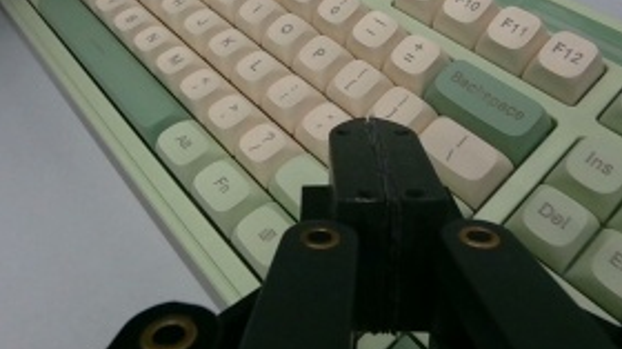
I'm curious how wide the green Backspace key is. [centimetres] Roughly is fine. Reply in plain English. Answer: Roughly 2cm.
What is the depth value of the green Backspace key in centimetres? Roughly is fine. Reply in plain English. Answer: I'd say 14cm.
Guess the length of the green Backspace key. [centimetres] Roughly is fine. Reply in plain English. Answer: Around 4cm, longest side.
